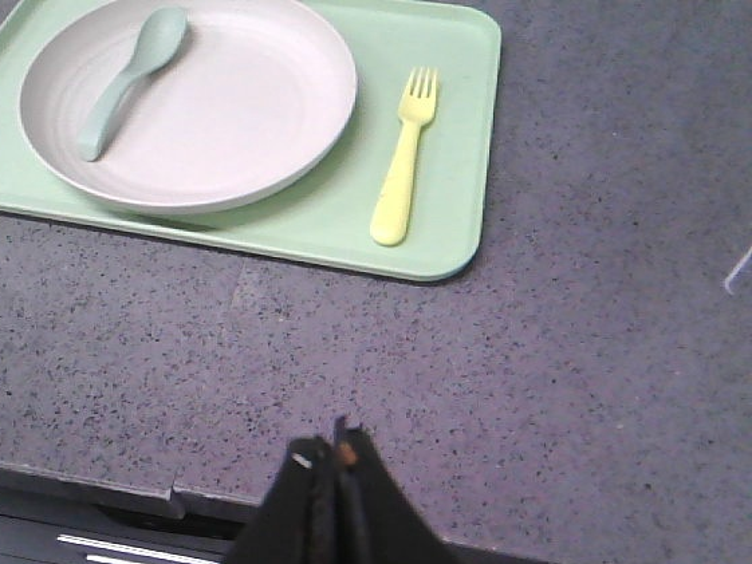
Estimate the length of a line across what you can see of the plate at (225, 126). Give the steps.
Real size: about 21.6 cm
Edges: (19, 107), (351, 107)
Apparent size = 351 - 19 = 332 px
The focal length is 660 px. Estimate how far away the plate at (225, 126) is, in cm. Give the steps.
Depth = focal length * real size / apparent size = 660 * 21.6 / 332 = 42.9 cm
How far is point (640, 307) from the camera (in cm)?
38.1
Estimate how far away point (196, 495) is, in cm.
32.6
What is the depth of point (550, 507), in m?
0.320
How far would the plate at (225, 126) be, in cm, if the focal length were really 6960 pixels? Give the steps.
Depth = focal length * real size / apparent size = 6960 * 21.6 / 332 = 452.8 cm
